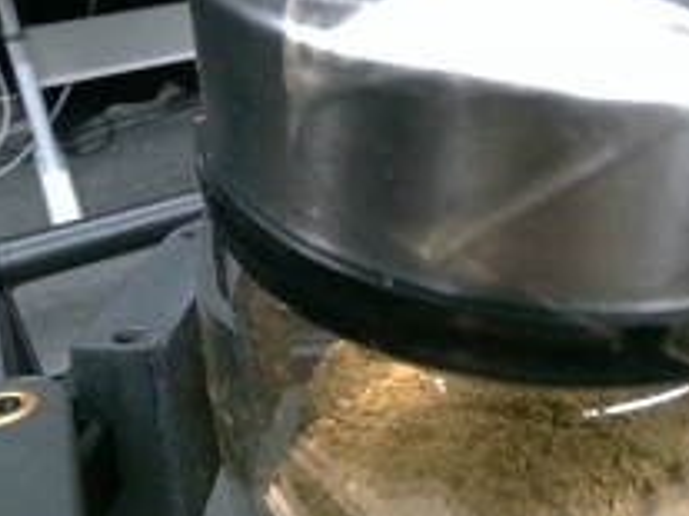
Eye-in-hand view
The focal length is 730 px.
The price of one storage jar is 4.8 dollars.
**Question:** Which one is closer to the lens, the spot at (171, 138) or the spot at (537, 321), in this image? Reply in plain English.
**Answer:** That's the spot at (537, 321).

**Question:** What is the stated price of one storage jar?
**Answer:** The stated price of one storage jar is 4.8 dollars.

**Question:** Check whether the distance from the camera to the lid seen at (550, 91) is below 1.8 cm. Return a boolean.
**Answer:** false

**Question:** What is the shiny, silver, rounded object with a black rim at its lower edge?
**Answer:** A metal lid

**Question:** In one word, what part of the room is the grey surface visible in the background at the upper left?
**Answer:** Floor

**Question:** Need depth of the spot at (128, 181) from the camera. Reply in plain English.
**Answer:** The camera is 193.3 cm from the spot at (128, 181).

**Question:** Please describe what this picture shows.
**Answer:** The picture shows a close view of a clear container holding a brown, powdery substance beneath a shiny metal lid, with dark equipment parts and a grey floor to the left.

